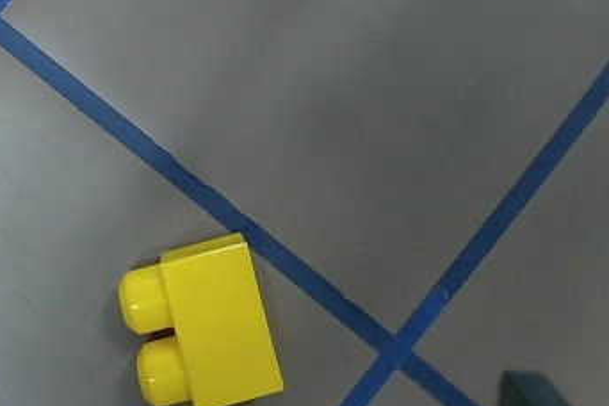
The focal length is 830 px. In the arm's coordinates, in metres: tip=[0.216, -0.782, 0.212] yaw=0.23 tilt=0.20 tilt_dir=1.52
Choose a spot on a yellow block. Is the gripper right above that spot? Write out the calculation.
Yellow block: pixel (216, 360)
Spot straight below the gripper: (198, 265)
Offset right in the picture ~ 0.006 m
Offset up in the picture ~ -0.038 m
Picture right, in the arm's axes = (cos(yaw), sin(yaw)) = (cos(0.23), sin(0.23)) = (0.974, 0.228)
Picture up, in the arm's axes = (-sin(yaw), cos(yaw)) = (-0.228, 0.974)
Move = offset right * picture right + offset up * picture up = 0.006 * (0.974, 0.228) + (-0.038) * (-0.228, 0.974) = (0.015, -0.036) m
Target = tip + move = (0.216, -0.782) + (0.015, -0.036) = (0.231, -0.818) m
Length of the move = sqrt(0.015**2 + (-0.036)**2) = 0.039 m
Lined up (within 0.02 m)? 0.039 >= 0.02, so no
